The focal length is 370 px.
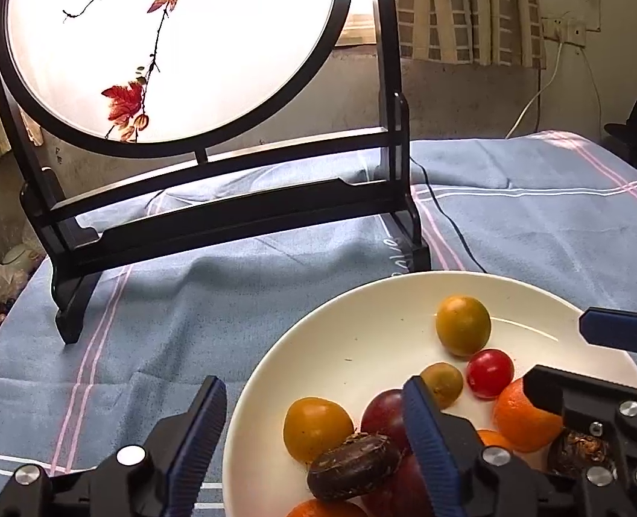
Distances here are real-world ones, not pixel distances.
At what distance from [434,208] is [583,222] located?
18.5 centimetres

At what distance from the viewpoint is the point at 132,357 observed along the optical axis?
0.265 meters

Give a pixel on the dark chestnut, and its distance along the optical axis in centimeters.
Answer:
(353, 467), 13.4 centimeters

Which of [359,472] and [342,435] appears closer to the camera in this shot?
[359,472]

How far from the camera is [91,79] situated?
9.15 inches

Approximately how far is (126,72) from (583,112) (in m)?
1.264

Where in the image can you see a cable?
(458,233)

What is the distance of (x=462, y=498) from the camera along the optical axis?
0.206ft

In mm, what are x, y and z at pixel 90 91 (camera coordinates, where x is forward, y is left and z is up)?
(238, 182, 140)

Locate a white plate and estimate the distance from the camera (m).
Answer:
(367,318), 0.248 m

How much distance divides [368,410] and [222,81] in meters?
0.259

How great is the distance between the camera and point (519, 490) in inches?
2.30

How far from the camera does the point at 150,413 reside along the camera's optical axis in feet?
0.714

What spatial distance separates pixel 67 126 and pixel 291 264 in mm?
241

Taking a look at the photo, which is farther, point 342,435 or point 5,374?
point 5,374

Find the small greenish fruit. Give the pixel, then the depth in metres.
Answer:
(444, 382), 0.192 metres

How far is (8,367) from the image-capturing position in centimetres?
25.3

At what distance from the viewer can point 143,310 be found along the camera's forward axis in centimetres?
30.7

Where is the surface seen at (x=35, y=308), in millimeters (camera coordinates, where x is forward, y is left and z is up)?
(324, 316, -48)

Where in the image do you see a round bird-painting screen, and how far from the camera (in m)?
[174,17], 0.227 m

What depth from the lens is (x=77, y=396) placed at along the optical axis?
23.4 centimetres

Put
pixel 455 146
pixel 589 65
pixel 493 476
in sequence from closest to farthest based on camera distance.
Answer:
pixel 493 476, pixel 455 146, pixel 589 65
